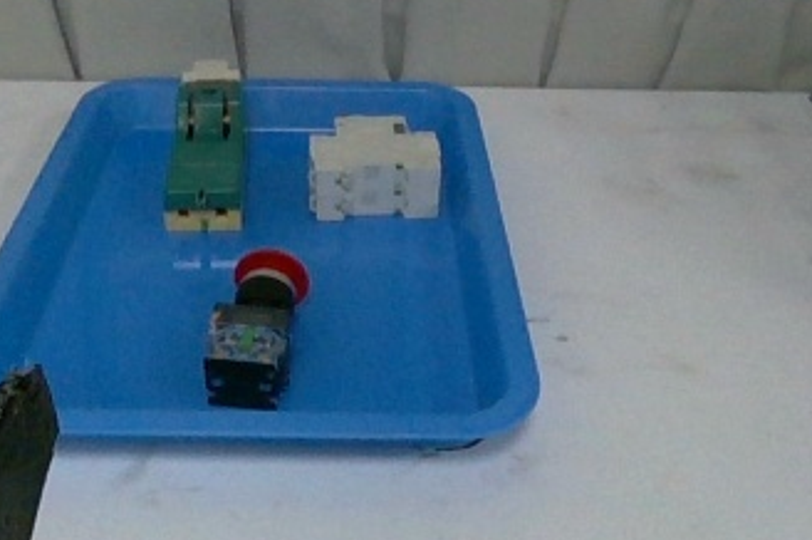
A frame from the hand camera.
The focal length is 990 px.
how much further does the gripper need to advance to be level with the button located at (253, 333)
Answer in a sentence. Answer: The axial distance from the jaws to the button located at (253, 333) is 28.4 cm.
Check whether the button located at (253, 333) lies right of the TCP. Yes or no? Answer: no
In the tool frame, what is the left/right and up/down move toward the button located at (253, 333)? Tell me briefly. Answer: Go 5.2 cm left and 22.4 cm down.
